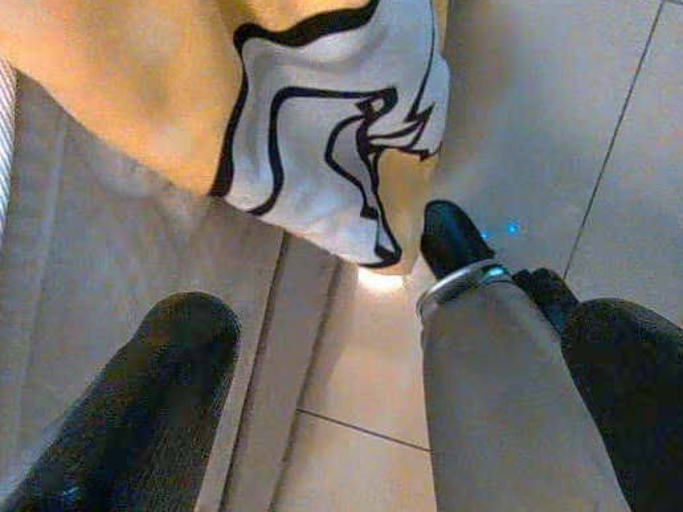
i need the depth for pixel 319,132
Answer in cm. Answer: 21.7
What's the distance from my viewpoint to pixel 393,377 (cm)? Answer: 64.9
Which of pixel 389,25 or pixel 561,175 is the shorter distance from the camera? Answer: pixel 389,25
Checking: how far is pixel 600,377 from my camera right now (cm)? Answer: 9.3
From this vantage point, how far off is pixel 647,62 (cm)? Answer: 56.4
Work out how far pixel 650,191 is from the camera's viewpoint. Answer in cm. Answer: 58.9
